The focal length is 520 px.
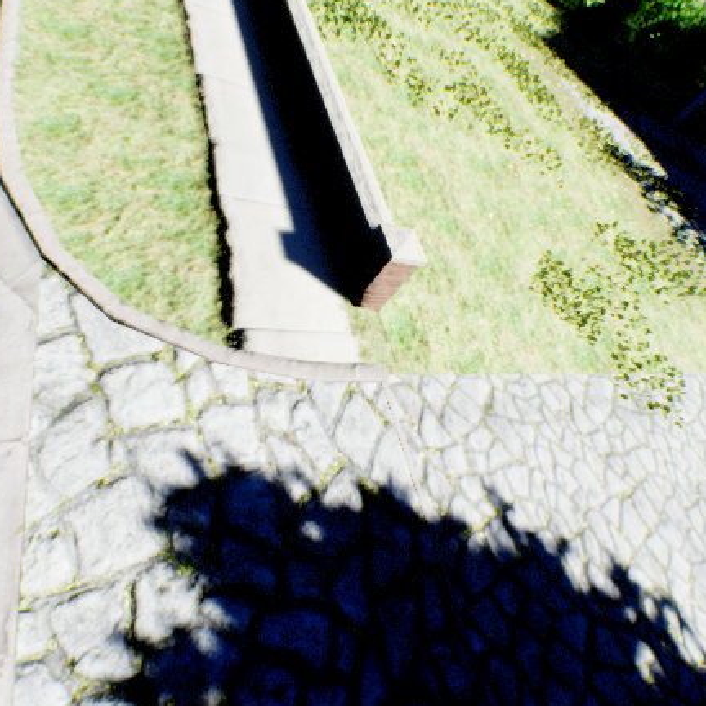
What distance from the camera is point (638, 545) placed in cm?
612

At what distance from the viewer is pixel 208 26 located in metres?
7.24

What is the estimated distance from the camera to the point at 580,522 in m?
5.85

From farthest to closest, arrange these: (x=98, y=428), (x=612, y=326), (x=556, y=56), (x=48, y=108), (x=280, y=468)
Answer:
(x=556, y=56) → (x=612, y=326) → (x=48, y=108) → (x=280, y=468) → (x=98, y=428)

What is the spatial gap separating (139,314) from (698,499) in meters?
7.35

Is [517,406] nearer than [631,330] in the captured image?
Yes

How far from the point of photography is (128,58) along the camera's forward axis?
6.02 meters

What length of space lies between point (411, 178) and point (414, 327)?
298 centimetres

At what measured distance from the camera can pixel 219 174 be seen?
576cm

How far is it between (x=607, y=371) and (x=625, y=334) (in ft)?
3.93

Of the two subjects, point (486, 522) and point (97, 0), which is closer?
point (486, 522)

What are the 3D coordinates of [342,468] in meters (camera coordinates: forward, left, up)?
(4.67, 0.09, -1.00)

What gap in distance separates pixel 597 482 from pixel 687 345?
4.82 m

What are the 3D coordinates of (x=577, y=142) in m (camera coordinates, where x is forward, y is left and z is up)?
(12.73, -5.58, 5.24)

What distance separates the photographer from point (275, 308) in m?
5.16

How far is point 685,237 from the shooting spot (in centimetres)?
1269

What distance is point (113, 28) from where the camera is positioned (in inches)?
243

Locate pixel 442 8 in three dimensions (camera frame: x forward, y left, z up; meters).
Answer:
(13.27, -2.35, 9.10)

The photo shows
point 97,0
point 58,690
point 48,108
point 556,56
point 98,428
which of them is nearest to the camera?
point 58,690

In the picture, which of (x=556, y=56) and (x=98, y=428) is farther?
(x=556, y=56)

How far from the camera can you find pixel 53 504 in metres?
3.48

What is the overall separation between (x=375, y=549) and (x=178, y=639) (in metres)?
1.65

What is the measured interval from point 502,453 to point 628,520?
1.83m
